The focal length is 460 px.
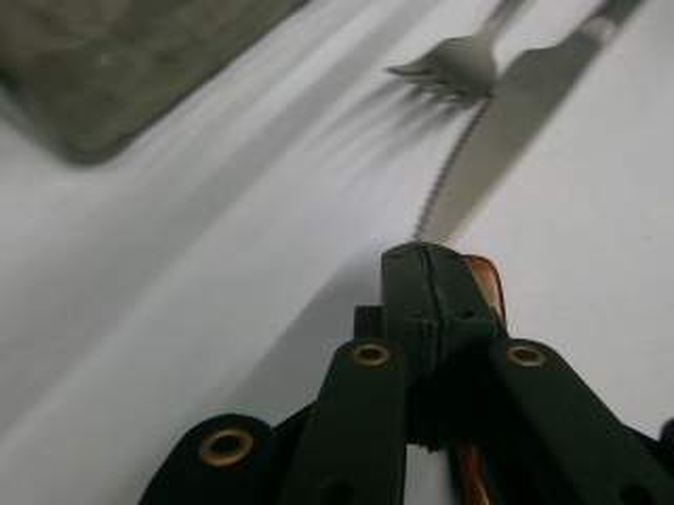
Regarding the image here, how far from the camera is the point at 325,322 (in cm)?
11.2

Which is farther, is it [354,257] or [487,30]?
[487,30]

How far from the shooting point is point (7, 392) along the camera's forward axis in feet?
0.331

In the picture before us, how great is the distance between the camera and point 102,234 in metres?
0.116

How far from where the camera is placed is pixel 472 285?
3.28 inches

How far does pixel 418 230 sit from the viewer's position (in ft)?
0.406

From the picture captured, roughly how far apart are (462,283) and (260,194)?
62 mm

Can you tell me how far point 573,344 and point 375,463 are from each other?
0.086 meters

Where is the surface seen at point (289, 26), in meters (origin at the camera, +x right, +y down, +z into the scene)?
(-0.015, -0.073, 0.148)

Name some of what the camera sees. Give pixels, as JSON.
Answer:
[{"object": "brown handle", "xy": [483, 289]}]

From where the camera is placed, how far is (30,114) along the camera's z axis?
0.107 m

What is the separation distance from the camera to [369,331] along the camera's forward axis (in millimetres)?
85

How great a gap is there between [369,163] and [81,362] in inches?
3.37

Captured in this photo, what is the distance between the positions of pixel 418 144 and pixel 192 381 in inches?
3.47

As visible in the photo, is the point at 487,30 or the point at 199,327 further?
the point at 487,30

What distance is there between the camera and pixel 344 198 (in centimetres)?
12.5

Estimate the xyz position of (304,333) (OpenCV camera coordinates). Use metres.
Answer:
(-0.008, 0.019, 0.110)

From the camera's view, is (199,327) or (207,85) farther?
(207,85)
